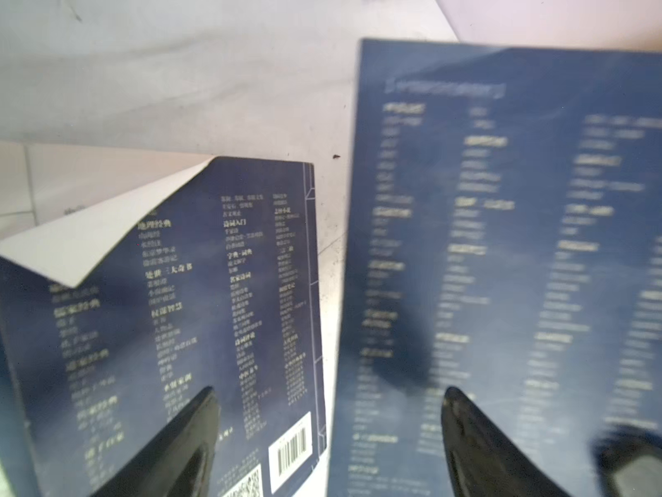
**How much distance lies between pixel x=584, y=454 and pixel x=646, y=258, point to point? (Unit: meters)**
0.066m.

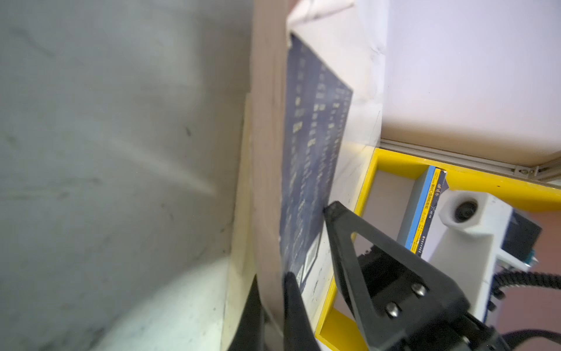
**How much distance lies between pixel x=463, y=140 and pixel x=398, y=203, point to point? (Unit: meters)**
0.246m.

